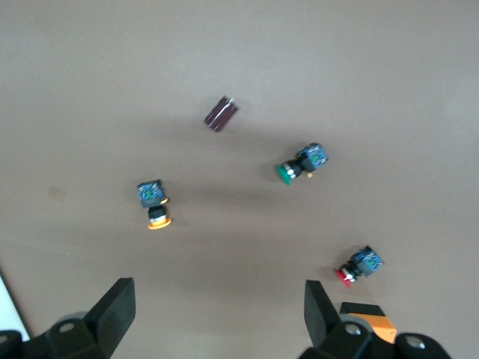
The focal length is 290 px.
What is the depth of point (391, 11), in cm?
42.7
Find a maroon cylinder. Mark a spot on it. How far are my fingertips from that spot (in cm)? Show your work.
Where the fingertips would meet: at (222, 286), depth ≈ 16.4 cm
Maroon cylinder: at (220, 115), depth ≈ 44.1 cm
Forward = object depth - fingertip depth = 44.1 - 16.4 = 27.7 cm
Right of the fingertips ≈ -2.1 cm
Down from the fingertips ≈ -15.9 cm
Total distance = √(forward² + right² + down²) = √(27.7² + (-2.1)² + (-15.9)²) = 32.0 cm
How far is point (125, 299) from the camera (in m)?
0.138
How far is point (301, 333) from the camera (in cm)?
57.7
